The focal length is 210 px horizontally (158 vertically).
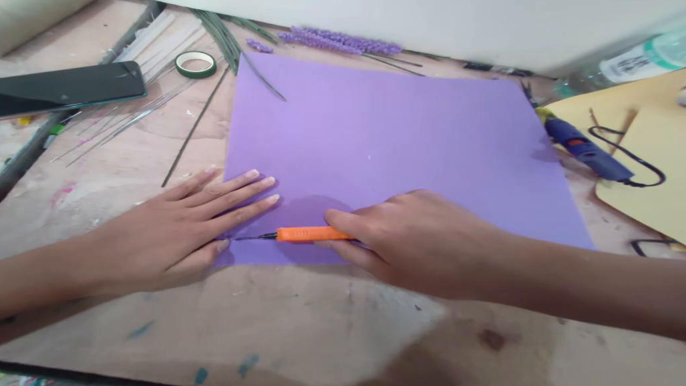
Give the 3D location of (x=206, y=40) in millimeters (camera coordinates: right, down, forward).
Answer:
(-197, -306, 248)

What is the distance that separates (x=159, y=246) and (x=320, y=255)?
15.0 centimetres

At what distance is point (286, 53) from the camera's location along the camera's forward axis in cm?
29.6

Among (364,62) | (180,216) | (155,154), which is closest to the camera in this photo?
(180,216)

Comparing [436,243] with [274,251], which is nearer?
[436,243]

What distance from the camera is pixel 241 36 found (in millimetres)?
271

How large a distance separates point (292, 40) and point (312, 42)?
34mm

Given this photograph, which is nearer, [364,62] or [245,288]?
[245,288]

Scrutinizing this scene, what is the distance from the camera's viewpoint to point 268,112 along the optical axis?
9.63 inches

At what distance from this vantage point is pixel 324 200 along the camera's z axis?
0.252 metres

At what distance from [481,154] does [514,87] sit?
0.646ft

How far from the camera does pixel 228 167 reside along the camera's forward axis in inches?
8.43

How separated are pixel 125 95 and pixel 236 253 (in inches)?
10.47

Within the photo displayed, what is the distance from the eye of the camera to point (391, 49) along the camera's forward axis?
36.3 centimetres

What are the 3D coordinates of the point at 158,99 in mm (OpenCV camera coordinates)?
(-225, -156, 197)

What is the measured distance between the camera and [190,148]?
0.202 metres

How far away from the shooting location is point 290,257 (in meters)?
0.214

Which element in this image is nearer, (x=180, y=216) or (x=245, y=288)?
(x=180, y=216)

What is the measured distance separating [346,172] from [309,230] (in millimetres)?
117

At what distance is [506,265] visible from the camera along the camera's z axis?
0.169 m

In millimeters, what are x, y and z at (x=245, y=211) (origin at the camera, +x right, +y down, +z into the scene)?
(-95, 25, 195)

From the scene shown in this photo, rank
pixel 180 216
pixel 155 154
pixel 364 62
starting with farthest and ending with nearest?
pixel 364 62
pixel 155 154
pixel 180 216

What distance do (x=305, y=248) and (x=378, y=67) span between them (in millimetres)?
379
